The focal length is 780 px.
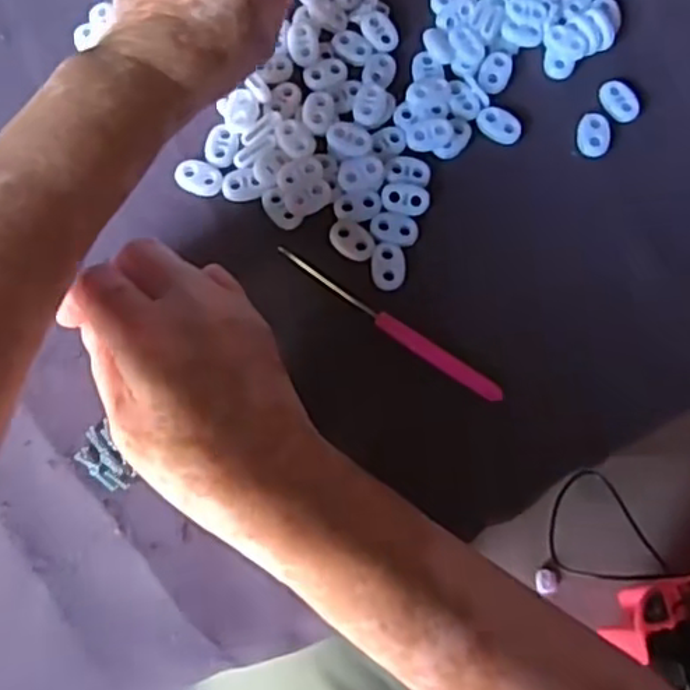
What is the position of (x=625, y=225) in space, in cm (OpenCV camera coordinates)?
(13.4, -6.0, 37.6)

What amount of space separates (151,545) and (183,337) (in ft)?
0.331

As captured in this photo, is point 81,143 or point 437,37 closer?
point 81,143

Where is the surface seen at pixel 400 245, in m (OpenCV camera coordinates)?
(0.025, -0.048, 0.360)

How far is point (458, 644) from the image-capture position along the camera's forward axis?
29.3cm

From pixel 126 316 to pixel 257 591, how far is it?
0.130 m

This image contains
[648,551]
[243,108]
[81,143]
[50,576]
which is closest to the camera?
[81,143]

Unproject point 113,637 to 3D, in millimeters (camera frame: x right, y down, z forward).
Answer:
(-91, 111, 323)

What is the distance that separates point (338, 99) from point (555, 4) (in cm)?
12.6

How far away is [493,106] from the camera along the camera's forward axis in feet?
1.236

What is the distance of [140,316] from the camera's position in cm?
28.1

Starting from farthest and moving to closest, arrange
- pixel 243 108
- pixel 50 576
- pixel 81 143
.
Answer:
pixel 243 108 > pixel 50 576 > pixel 81 143

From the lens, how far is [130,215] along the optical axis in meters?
0.360

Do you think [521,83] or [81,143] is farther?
[521,83]

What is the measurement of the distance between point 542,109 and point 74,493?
11.05 inches

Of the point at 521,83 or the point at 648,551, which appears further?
the point at 648,551

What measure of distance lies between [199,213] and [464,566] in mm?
190

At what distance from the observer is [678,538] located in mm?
813

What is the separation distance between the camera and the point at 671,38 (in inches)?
15.34

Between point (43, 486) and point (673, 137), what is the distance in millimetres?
335

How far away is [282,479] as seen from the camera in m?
0.286

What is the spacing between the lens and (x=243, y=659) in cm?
32.8

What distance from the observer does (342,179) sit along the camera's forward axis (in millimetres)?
359
